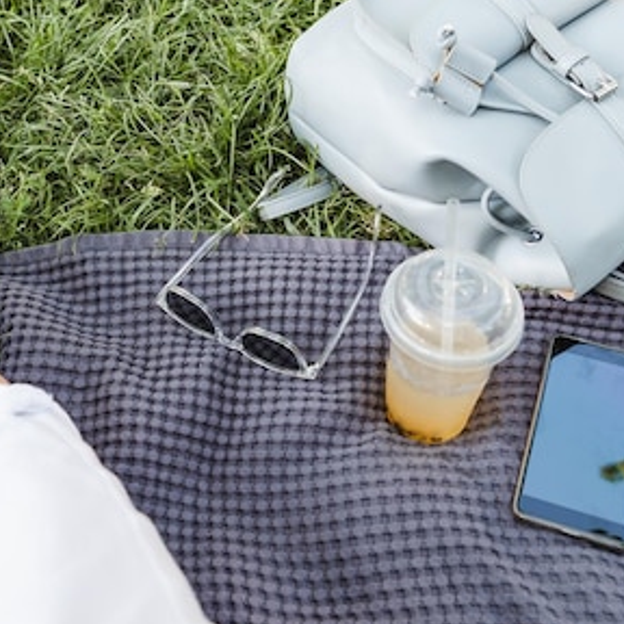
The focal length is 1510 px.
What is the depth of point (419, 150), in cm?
104.6
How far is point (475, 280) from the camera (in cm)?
95.4
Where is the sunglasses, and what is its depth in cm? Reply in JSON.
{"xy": [256, 336], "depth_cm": 109.6}
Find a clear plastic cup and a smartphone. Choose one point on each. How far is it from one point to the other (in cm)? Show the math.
Clear plastic cup: pixel (445, 339), depth ≈ 94.7 cm
Smartphone: pixel (588, 443), depth ≈ 103.1 cm
Gap in the image plane ≈ 13.0 cm
Depth gap = 103.1 - 94.7 = 8.4 cm
Total distance = √(gap in the image plane² + depth gap²) = √(13.0² + 8.4²) = 15.5 cm
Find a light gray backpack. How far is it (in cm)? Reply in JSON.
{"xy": [529, 111], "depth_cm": 104.5}
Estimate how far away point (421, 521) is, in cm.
99.8
